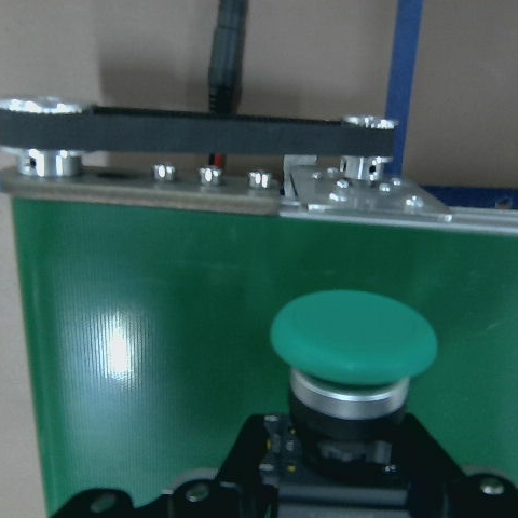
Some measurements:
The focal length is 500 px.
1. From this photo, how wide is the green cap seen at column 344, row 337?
4.1 cm
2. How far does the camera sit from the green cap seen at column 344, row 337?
12.4 cm
